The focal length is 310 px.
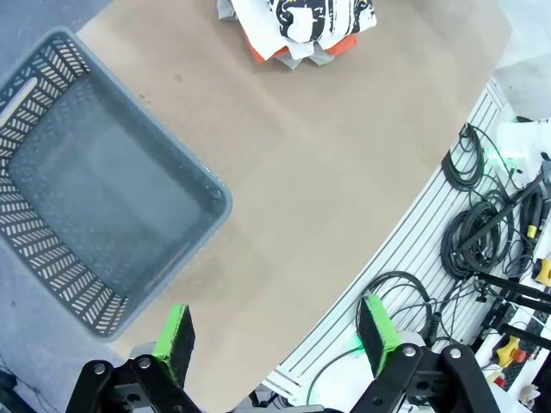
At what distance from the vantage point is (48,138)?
1.177ft

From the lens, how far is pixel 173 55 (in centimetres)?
40.1

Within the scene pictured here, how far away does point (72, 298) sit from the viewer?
0.297 m

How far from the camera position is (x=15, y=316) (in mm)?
1076

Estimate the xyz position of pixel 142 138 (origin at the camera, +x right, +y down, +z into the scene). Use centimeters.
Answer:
(-18.2, -9.5, 39.6)

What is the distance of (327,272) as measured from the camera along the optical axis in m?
0.473

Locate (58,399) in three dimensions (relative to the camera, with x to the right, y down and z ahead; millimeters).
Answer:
(-1145, 1019, 1125)

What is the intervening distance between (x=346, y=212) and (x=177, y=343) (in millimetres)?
397

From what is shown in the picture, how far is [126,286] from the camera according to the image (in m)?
0.398

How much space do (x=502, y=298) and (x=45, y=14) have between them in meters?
2.246

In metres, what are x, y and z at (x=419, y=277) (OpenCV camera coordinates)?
(0.354, 0.172, 0.691)

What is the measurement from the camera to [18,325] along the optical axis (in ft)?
3.540

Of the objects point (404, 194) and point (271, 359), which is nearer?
point (271, 359)

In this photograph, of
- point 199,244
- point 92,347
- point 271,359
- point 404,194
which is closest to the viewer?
point 199,244

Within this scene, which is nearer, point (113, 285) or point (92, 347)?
point (113, 285)

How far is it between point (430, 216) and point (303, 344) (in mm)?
422

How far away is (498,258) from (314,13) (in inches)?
33.65

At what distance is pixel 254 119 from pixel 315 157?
10.7 centimetres

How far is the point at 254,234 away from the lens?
44.3 cm

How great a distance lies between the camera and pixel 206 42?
41.1 centimetres

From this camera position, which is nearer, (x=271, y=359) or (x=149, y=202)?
(x=149, y=202)

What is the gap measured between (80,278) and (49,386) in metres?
1.468

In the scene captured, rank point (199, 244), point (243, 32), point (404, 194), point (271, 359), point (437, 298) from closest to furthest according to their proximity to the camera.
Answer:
1. point (199, 244)
2. point (243, 32)
3. point (271, 359)
4. point (404, 194)
5. point (437, 298)
